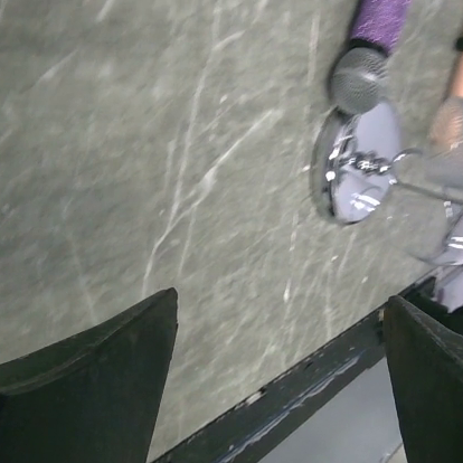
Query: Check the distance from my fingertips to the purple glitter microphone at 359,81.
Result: 11.7 inches
